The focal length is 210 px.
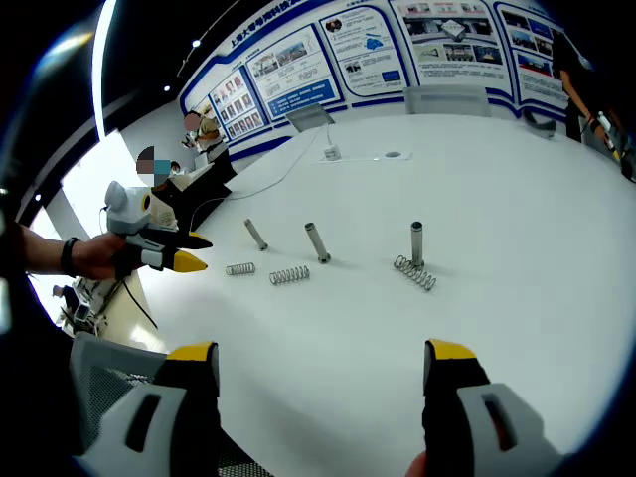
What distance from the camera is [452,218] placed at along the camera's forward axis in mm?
250

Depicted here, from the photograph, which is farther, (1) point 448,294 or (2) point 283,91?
(2) point 283,91

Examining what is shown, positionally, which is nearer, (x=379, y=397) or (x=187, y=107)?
(x=379, y=397)

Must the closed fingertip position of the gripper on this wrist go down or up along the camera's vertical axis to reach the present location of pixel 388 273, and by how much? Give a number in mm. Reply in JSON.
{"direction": "up", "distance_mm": 31}

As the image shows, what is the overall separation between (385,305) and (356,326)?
0.036m

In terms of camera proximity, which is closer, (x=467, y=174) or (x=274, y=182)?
(x=467, y=174)

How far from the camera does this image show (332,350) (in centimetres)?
18.0

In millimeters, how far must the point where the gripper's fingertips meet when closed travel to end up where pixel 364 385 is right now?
67

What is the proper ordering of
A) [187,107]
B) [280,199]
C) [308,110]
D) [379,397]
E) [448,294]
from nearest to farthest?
[379,397]
[448,294]
[280,199]
[308,110]
[187,107]

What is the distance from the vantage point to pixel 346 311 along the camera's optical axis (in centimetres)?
20.8

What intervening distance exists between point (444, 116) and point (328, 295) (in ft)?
3.058

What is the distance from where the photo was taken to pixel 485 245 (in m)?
0.198

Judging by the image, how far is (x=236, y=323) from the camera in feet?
0.789

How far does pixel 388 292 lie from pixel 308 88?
2608mm

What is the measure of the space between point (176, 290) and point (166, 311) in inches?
2.04

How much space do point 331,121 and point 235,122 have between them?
2197 mm

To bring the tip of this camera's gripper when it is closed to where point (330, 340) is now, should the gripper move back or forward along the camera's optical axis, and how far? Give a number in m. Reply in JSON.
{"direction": "forward", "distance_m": 0.063}

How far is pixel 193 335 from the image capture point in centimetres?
24.4

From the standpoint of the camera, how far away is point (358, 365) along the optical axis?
0.161m

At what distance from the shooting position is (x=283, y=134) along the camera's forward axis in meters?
2.673

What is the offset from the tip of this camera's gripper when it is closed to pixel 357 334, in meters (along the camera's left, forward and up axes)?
(-0.029, 0.060, -0.023)

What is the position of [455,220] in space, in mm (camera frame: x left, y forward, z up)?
(-185, 246, 36)

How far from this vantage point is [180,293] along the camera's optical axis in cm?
33.3

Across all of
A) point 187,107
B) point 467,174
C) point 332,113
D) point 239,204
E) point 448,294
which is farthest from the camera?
point 187,107

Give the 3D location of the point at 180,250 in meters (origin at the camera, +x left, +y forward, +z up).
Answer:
(0.199, 0.245, -0.007)

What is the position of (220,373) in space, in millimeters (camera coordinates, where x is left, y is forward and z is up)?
(119, 189, -148)

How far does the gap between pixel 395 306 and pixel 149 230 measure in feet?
1.176
